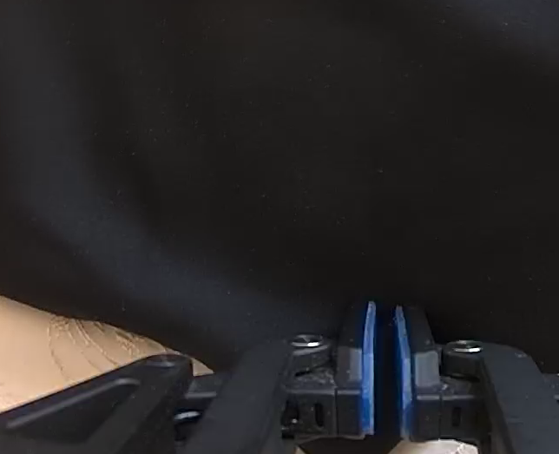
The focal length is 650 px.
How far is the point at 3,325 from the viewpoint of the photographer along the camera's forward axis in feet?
0.495

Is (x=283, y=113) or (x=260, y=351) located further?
(x=283, y=113)

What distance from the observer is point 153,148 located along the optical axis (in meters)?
0.141

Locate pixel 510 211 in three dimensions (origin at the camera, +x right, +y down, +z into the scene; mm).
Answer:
(42, -2, 113)

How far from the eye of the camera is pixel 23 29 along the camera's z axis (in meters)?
0.143

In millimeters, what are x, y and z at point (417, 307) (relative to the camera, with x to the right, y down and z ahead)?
(26, 16, 120)

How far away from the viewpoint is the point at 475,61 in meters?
0.112

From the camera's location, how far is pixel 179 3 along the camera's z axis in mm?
140

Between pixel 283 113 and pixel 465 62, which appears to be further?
pixel 283 113

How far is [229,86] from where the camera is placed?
5.40 inches

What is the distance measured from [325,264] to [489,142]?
3.9 centimetres

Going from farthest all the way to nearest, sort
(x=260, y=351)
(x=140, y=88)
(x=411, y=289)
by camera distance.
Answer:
(x=140, y=88) > (x=411, y=289) > (x=260, y=351)

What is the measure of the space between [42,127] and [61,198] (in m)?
0.016

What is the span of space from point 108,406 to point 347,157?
0.069m

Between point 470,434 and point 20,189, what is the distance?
10.9cm

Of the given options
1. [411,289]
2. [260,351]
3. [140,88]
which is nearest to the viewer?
[260,351]

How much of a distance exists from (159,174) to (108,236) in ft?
0.058

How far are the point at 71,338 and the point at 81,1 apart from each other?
0.259 feet

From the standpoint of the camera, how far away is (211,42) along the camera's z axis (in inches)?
5.45

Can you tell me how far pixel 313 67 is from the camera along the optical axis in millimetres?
130

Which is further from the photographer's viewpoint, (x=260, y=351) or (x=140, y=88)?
(x=140, y=88)

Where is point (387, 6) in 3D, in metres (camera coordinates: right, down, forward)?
(0.020, -0.042, 0.116)

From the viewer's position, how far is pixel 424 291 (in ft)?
0.393
